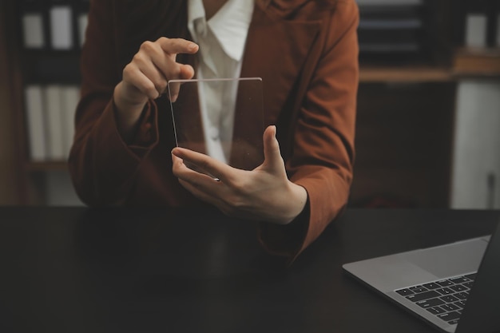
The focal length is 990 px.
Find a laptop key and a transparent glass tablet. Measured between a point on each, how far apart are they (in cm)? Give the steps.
Laptop key: pixel (423, 295), depth ≈ 115.9 cm
Transparent glass tablet: pixel (220, 119), depth ≈ 132.0 cm
Difference in the image plane ≈ 32.4 cm
Depth difference = 132.0 − 115.9 = 16.1 cm
Total distance = √(difference in the image plane² + depth difference²) = √(32.4² + 16.1²) = 36.2 cm
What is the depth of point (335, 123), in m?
1.49
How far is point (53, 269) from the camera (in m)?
1.24
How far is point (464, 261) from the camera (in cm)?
126.1
